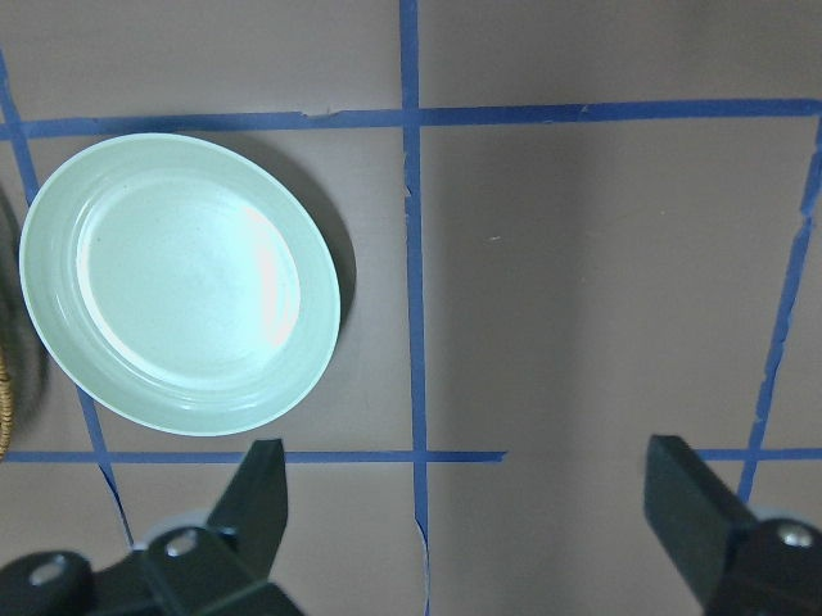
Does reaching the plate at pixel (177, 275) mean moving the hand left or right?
left
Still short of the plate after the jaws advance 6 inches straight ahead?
Yes.
